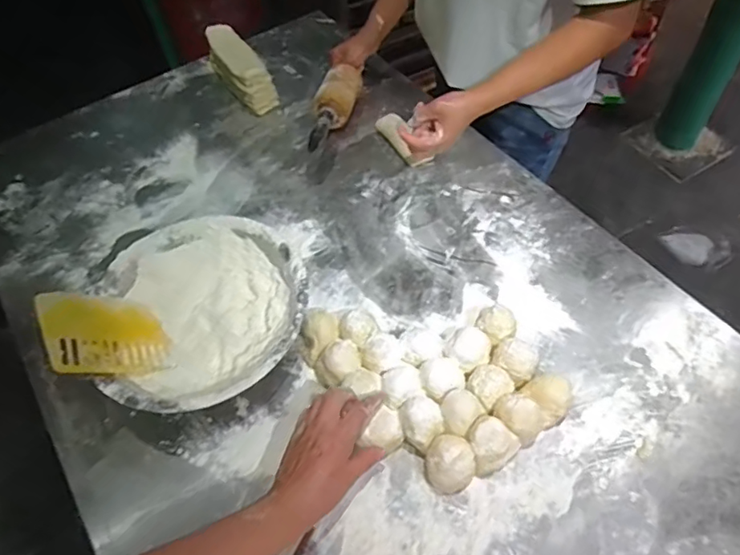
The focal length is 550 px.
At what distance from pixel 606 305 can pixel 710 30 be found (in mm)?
1432

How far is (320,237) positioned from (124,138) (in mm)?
511

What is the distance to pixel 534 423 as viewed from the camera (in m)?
0.642

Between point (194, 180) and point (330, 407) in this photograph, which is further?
point (194, 180)

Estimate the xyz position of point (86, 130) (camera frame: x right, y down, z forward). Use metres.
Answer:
(-0.565, -0.295, 1.106)

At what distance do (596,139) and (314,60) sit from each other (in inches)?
58.31

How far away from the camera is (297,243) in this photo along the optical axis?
0.870m

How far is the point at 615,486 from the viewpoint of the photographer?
0.645 meters

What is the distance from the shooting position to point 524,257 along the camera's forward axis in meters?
0.827

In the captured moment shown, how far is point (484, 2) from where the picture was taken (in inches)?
34.07

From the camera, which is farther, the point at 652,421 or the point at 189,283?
the point at 189,283

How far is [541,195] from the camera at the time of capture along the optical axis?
89.1 centimetres

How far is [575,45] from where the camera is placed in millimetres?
763

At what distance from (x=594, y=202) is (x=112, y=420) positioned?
1586mm

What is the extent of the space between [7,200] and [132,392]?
56.2 centimetres

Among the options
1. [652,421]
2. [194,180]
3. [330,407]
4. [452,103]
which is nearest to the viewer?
[330,407]

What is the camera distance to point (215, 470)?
0.689 metres

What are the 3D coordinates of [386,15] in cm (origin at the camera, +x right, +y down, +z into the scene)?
(3.2, -51.0, 104.5)

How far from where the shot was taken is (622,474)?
2.140ft

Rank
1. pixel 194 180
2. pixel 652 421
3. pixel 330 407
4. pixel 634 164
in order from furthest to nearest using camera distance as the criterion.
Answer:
1. pixel 634 164
2. pixel 194 180
3. pixel 652 421
4. pixel 330 407

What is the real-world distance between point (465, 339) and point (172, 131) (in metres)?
0.713

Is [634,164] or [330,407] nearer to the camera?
[330,407]

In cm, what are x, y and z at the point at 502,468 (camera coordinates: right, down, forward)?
(15.8, 22.7, 66.2)
